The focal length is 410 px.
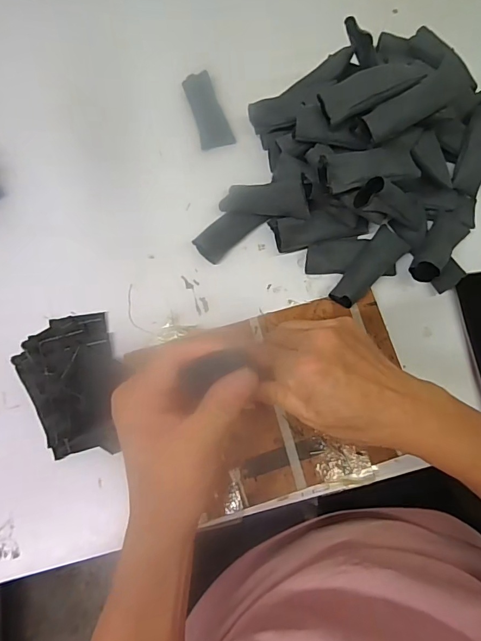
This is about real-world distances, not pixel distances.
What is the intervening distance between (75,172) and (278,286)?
11.43 inches

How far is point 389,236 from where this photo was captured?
0.438 metres

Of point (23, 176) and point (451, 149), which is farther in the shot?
point (23, 176)

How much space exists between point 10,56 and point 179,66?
255 mm

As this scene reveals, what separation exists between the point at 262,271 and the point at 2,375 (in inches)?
11.45

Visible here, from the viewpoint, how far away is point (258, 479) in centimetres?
40.7

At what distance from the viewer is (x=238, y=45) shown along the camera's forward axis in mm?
556

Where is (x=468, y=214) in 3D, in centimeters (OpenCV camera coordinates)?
(27.0, -12.7, 45.7)

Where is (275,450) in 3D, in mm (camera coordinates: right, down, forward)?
(37, 126, 412)

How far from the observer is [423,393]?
25.3 centimetres

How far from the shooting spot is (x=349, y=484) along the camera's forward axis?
1.322 feet

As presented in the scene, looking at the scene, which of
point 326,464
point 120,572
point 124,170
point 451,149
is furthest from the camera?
point 124,170

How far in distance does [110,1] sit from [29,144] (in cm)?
27.1

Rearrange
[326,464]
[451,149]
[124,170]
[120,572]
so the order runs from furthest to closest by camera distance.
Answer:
[124,170] → [451,149] → [326,464] → [120,572]

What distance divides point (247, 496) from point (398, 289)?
26.9 centimetres

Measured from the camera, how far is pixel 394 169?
387 mm

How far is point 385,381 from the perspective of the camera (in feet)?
0.811

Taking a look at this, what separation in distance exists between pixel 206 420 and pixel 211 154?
1.318 feet

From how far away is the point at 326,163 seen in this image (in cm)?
39.0

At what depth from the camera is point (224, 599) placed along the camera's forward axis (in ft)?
1.310

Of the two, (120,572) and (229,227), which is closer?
(120,572)

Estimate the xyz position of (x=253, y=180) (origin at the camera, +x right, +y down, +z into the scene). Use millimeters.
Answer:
(18, -174, 506)

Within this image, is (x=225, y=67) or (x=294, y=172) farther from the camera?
(x=225, y=67)
